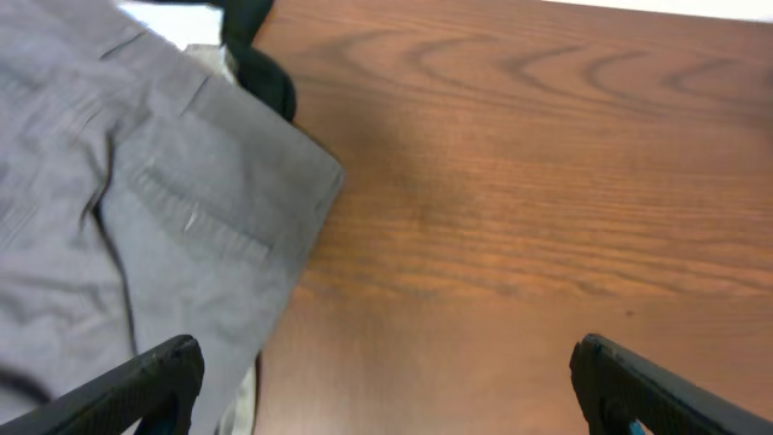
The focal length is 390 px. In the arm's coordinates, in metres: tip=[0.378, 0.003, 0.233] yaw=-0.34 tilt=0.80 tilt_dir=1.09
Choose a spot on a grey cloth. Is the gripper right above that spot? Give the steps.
Grey cloth: at (170, 189)
Spot straight below the gripper: (346, 354)
Offset right in the picture ≈ -0.143 m
Offset up in the picture ≈ 0.119 m
Picture right, in the arm's axes = (cos(yaw), sin(yaw)) = (cos(-0.34), sin(-0.34)) = (0.943, -0.333)
Picture up, in the arm's axes = (-sin(yaw), cos(yaw)) = (0.333, 0.943)
Move = offset right × picture right + offset up × picture up = -0.143 × (0.943, -0.333) + 0.119 × (0.333, 0.943) = (-0.095, 0.160) m
New position = tip + move = (0.378, 0.003) + (-0.095, 0.160) = (0.283, 0.163) m
Distance to move = √((-0.095)² + 0.160²) = 0.186 m
Lined up (within 0.02 m)? 0.186 ≥ 0.02, so no
